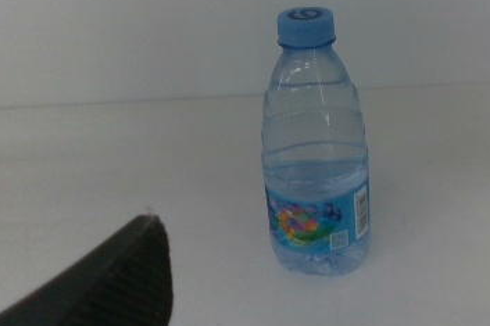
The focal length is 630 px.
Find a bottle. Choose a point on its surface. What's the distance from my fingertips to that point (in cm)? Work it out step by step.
Where the fingertips would meet: at (362, 262), depth: about 11.9 cm
Bottle: at (314, 122), depth: about 35.8 cm
Forward = object depth - fingertip depth = 35.8 - 11.9 = 23.9 cm
Right of the fingertips: about -1.4 cm
Down from the fingertips: about -1.6 cm
Total distance = sqrt(forward^2 + right^2 + down^2) = sqrt(23.9^2 + (-1.4)^2 + (-1.6)^2) = 24.0 cm
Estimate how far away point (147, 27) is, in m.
0.64
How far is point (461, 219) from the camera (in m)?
0.46
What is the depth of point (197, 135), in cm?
58.7
